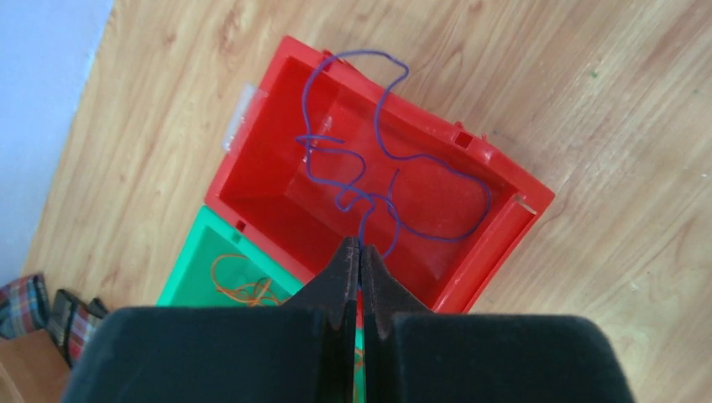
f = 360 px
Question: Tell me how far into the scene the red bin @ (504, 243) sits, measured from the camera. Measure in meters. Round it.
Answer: ~0.21 meters.

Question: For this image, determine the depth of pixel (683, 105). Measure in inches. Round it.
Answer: ~8 inches.

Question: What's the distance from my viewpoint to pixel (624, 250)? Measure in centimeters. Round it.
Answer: ~22 centimeters.

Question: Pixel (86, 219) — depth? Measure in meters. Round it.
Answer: ~0.40 meters.

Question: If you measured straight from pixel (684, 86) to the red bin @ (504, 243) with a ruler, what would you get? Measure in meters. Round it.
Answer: ~0.14 meters.

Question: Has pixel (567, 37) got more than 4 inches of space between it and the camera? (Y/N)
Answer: Y.

